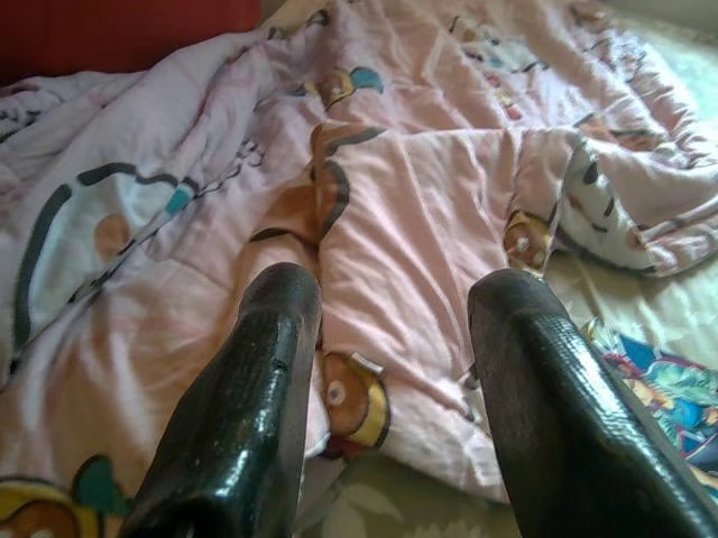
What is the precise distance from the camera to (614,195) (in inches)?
17.71

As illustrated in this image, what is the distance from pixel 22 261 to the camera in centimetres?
28.4

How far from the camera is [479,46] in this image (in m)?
0.781

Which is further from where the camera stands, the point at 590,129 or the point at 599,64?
the point at 599,64

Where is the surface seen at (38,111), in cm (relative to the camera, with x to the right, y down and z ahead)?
(-24.2, -11.8, 33.7)

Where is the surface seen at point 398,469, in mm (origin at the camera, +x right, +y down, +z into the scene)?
(25, 132, 296)

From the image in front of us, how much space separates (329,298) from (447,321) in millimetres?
90

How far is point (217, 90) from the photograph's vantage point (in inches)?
18.47

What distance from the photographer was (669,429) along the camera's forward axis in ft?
1.152

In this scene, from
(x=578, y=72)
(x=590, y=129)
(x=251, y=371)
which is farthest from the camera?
(x=578, y=72)

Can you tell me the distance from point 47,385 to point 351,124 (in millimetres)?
296

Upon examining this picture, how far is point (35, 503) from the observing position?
274 millimetres

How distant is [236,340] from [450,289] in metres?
0.284

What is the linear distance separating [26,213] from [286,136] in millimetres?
251

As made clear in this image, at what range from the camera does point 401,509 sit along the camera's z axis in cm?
29.5

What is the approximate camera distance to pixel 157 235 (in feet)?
1.183

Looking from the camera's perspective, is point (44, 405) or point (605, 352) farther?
point (605, 352)

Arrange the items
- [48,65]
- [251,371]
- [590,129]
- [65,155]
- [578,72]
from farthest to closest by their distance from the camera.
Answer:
[578,72], [590,129], [48,65], [65,155], [251,371]

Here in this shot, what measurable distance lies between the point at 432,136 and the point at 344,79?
0.718 feet

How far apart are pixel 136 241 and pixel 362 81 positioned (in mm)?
363

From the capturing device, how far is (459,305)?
1.119ft

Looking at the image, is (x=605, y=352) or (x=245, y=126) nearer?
(x=605, y=352)

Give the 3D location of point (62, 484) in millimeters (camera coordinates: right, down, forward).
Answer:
(-185, 135, 278)
